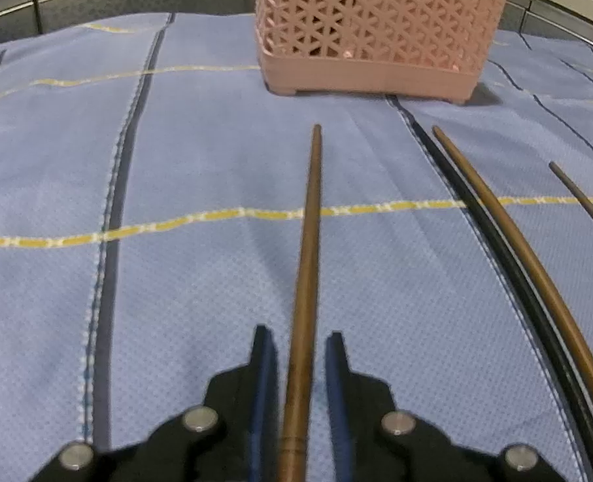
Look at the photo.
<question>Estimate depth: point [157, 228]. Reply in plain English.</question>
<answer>Point [157, 228] is at a depth of 15.5 cm.</answer>
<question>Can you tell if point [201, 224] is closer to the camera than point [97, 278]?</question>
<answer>No.</answer>
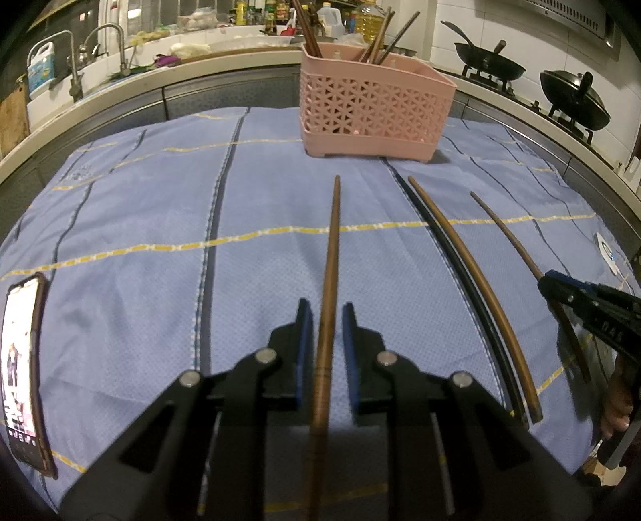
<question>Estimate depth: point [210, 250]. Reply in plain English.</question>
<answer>Point [210, 250] is at a depth of 14.6 cm.</answer>
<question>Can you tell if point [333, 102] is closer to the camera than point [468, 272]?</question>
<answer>No.</answer>
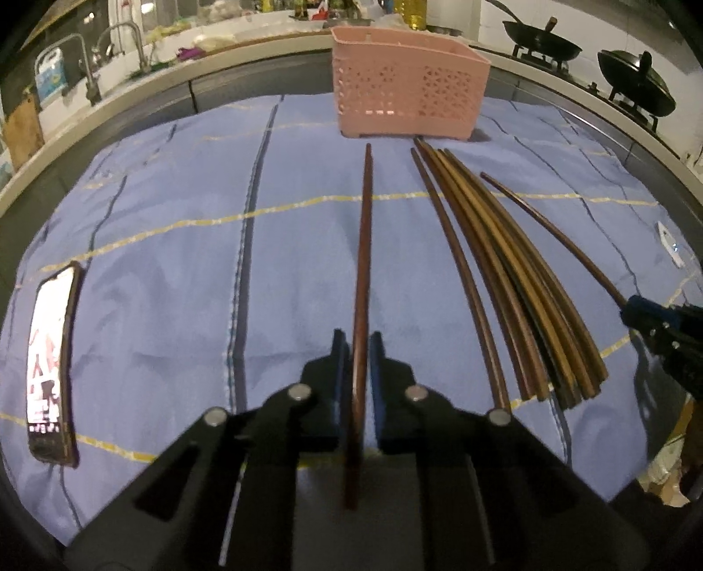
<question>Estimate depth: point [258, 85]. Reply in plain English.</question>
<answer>Point [258, 85] is at a depth of 50.4 cm.</answer>
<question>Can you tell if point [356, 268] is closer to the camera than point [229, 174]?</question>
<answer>Yes.</answer>
